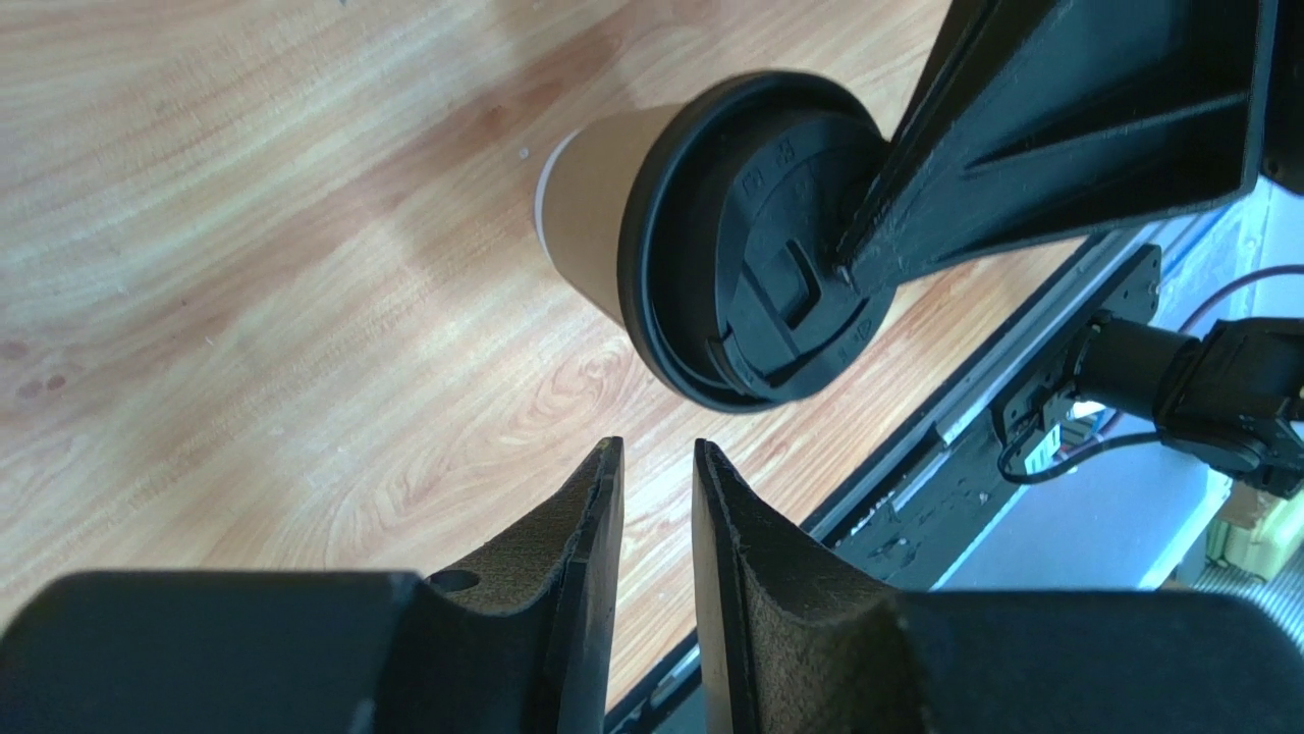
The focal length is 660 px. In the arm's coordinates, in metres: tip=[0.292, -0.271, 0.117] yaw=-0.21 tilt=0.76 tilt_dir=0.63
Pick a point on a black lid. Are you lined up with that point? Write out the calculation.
Black lid: at (749, 324)
Where the gripper would land if it went straight down: (495, 340)
Gap right in the picture ~ 0.027 m
Gap up in the picture ~ 0.027 m
Picture right, in the arm's axes = (cos(yaw), sin(yaw)) = (cos(-0.21), sin(-0.21)) = (0.978, -0.208)
Picture up, in the arm's axes = (-sin(yaw), cos(yaw)) = (0.208, 0.978)
Move = gap right * picture right + gap up * picture up = 0.027 * (0.978, -0.208) + 0.027 * (0.208, 0.978) = (0.032, 0.021) m
Target = tip + move = (0.292, -0.271) + (0.032, 0.021) = (0.324, -0.250) m
Distance to move = sqrt(0.032**2 + 0.021**2) = 0.038 m
Lined up (within 0.02 m)? 0.038 >= 0.02, so no
